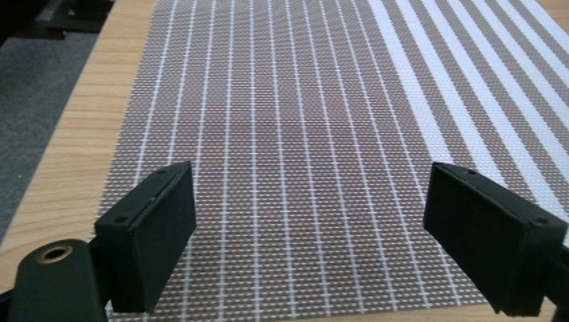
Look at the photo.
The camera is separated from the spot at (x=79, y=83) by 0.15 meters.
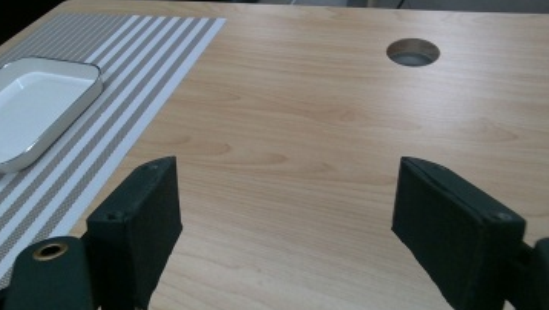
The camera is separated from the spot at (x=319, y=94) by 0.31 meters.
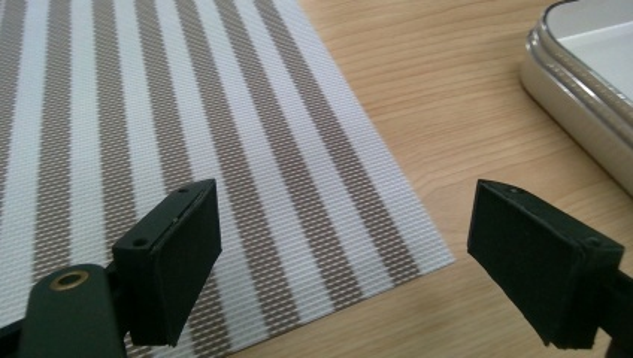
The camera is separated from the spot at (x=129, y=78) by 0.16 meters.
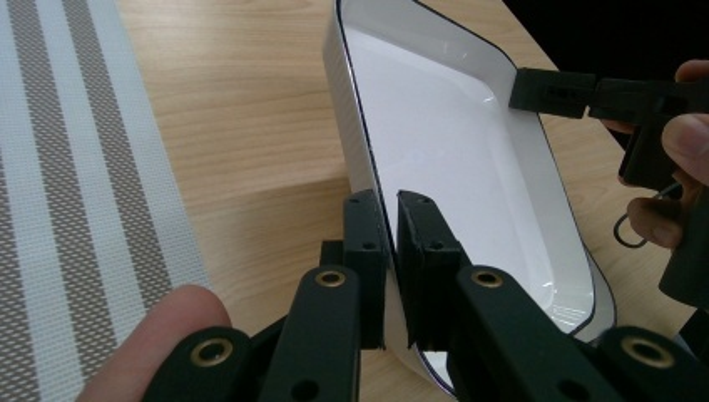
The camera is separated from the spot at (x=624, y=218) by 0.34 meters.
